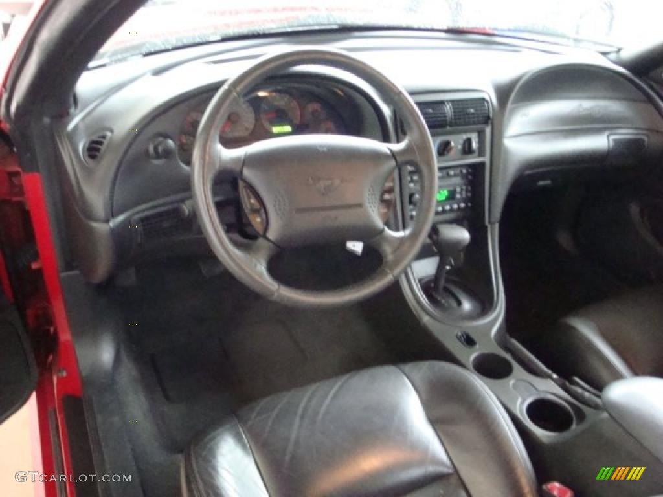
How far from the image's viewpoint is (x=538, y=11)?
207 centimetres

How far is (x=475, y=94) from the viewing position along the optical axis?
1.66 metres

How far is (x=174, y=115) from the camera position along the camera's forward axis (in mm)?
1303

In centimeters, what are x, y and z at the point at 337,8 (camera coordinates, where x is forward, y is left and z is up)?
(173, -2, 65)

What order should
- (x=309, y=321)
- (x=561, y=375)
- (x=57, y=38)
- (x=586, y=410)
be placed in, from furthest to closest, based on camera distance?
(x=309, y=321), (x=561, y=375), (x=586, y=410), (x=57, y=38)

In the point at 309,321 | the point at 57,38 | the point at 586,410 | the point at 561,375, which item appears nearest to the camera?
the point at 57,38

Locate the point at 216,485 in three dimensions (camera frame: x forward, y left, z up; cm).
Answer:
(102, 18, -38)

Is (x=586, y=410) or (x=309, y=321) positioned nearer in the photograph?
(x=586, y=410)

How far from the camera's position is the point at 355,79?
1415mm

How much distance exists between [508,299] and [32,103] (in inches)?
65.1

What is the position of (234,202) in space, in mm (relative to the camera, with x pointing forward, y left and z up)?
(1443, 218, 103)

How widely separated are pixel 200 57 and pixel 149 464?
0.95m

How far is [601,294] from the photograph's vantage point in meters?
2.29

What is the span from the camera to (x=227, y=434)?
1.13 m

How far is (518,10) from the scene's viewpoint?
2041mm

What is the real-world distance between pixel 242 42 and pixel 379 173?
59 cm

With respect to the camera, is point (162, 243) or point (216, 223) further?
point (162, 243)

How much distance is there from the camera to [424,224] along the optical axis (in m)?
1.20

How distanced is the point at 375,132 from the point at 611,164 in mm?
959

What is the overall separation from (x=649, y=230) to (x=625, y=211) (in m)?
0.10

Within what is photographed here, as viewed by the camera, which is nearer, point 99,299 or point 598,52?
point 99,299

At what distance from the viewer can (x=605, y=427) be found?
1177 mm

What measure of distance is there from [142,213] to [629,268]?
1715 mm
